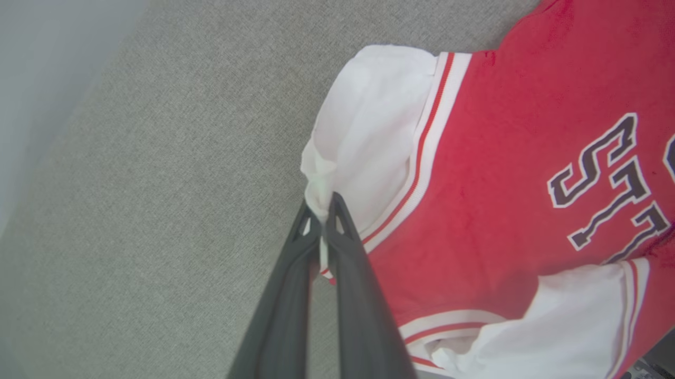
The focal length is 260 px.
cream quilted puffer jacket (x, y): Not in the image.
